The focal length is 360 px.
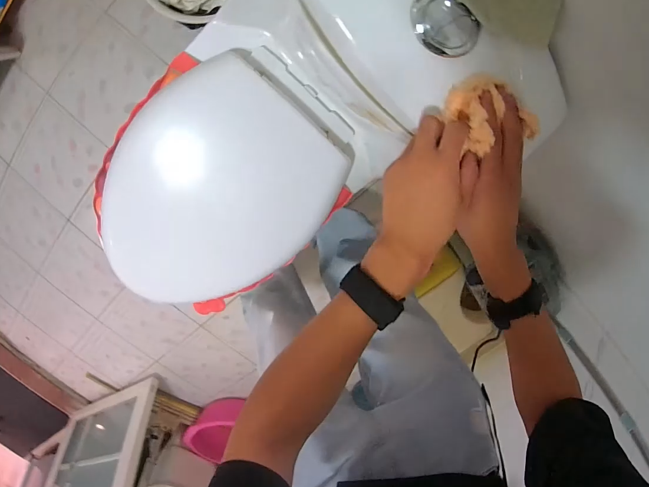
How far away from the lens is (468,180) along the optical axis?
315 millimetres

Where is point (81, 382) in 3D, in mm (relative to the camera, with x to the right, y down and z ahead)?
(-1171, 685, 1389)

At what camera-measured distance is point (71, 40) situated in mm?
716

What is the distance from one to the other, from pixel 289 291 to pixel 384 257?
0.591 meters

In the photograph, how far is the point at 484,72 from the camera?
0.295m

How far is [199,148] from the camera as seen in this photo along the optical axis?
510mm

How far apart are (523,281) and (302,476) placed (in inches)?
15.62

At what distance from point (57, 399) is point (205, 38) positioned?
1.868 meters

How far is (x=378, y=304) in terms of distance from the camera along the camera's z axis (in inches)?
11.96

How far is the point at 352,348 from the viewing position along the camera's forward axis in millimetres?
298

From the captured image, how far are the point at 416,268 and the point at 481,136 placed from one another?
0.132 meters

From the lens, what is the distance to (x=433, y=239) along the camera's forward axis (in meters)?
0.298

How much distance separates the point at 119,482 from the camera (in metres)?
0.889

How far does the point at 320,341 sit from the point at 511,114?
28.1cm

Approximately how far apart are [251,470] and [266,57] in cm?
53.2

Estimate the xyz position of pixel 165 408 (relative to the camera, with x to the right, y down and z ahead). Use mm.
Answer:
(-719, 767, 1431)

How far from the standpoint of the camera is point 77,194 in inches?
36.72

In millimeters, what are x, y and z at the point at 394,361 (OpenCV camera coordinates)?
(129, 206, 614)
